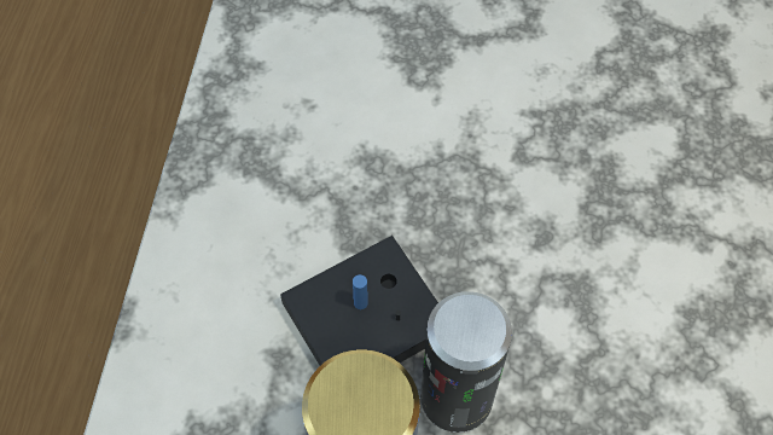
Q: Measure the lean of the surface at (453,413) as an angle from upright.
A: Roughly 0°.
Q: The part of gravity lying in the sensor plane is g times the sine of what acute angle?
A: Roughly 29°.
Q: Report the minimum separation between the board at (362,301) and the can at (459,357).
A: Roughly 19mm.
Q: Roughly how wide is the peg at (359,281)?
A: Roughly 11mm.
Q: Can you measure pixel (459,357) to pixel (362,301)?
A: Roughly 146mm.
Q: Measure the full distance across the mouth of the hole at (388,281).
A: Roughly 13mm.
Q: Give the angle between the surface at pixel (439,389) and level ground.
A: Roughly 90°.
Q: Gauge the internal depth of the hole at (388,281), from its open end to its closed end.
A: Roughly 11mm.
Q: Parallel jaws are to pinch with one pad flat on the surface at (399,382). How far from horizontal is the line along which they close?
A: Roughly 89°.
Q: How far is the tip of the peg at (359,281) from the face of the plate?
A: Roughly 38mm.
